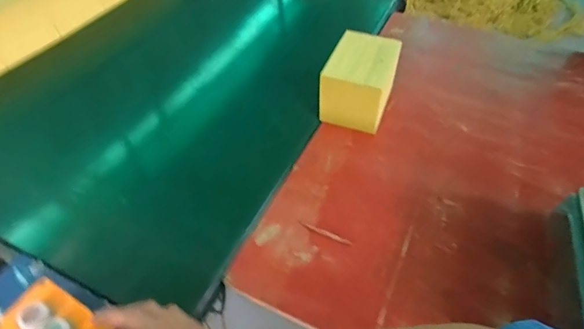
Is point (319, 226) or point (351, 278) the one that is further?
point (319, 226)

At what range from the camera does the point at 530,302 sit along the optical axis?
1.710ft

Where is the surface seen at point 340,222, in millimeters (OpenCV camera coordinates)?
(79, 94, 606)

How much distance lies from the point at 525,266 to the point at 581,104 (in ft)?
1.668

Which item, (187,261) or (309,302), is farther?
(187,261)

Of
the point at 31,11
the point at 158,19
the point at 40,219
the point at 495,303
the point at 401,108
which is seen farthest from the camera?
the point at 158,19

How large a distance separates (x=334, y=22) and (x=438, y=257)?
2.393 feet

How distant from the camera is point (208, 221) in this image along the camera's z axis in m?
0.740

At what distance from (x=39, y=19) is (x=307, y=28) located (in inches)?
27.24

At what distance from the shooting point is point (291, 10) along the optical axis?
1.104 m

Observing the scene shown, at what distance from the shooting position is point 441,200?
2.094 ft

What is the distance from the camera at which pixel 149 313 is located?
0.398 metres

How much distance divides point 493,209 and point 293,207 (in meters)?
0.332

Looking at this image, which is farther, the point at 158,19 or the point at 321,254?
the point at 158,19

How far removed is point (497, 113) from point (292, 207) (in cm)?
48.7

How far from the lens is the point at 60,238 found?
64.1 centimetres

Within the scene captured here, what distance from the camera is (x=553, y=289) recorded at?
20.81 inches

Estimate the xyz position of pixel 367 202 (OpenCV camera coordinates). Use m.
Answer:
(0.126, 0.064, 0.630)

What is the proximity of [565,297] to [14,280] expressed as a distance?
0.762 metres

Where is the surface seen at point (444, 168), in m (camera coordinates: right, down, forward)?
(0.281, 0.008, 0.693)

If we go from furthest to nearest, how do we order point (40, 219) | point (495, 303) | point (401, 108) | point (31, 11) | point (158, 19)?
point (158, 19)
point (31, 11)
point (401, 108)
point (40, 219)
point (495, 303)

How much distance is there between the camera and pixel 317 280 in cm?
54.6

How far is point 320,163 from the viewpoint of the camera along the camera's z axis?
0.692 m
